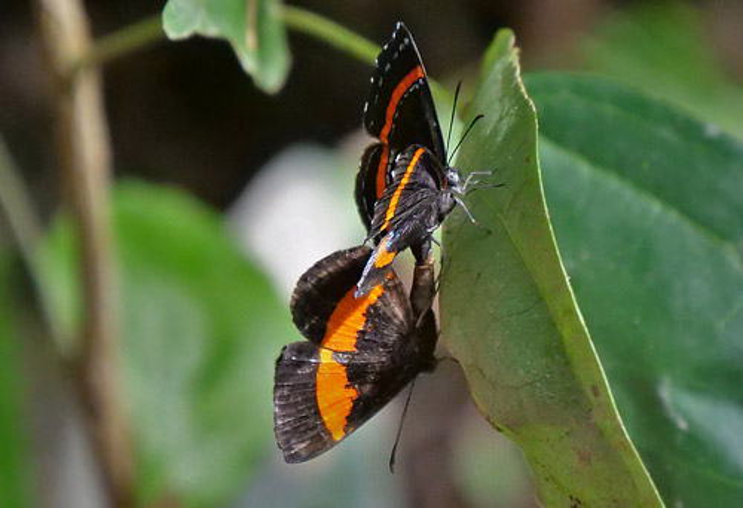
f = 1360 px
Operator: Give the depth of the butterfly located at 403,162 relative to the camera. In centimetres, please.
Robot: 14.1
